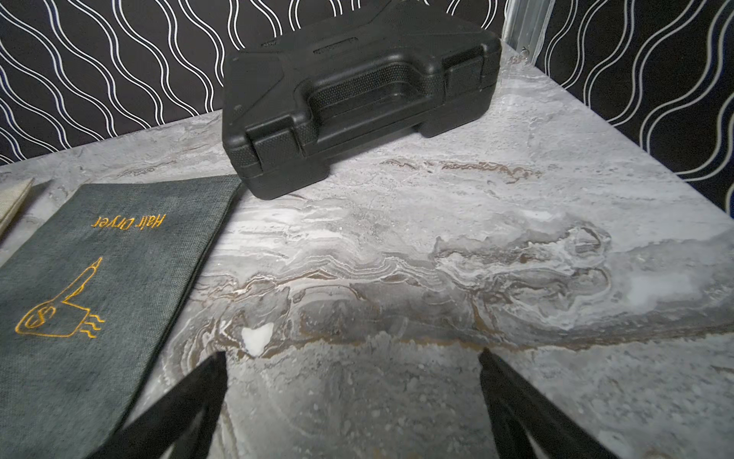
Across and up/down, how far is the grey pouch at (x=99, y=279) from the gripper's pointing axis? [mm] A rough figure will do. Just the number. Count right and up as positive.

(-213, -44)

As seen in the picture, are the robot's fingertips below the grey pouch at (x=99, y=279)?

yes

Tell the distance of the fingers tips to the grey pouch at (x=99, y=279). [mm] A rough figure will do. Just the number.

242

